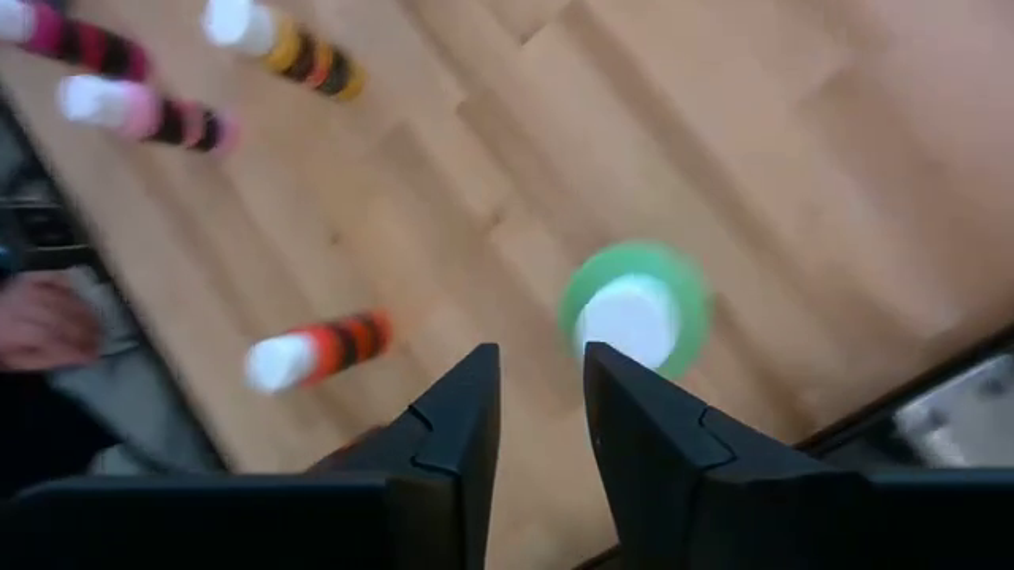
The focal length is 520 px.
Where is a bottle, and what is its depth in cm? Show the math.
Position in the image: (301, 357)
Edges: (312, 325), (325, 377)
Size in the image = √((325 − 312)² + (377 − 325)²) = 54 px
Physical size ≈ 3.0 cm
Distance from the camera = focal length × physical size / size in the image = 520 × 3.0 / 54 = 28.9 cm
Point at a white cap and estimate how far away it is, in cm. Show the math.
Position in the image: (628, 319)
Edges: (583, 308), (678, 328)
Size in the image = √((678 − 583)² + (328 − 308)²) = 97 px
Physical size ≈ 2.7 cm
Distance from the camera = focal length × physical size / size in the image = 520 × 2.7 / 97 = 14.5 cm
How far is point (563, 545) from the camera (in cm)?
33.0
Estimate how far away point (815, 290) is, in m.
0.279
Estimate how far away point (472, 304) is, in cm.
33.4
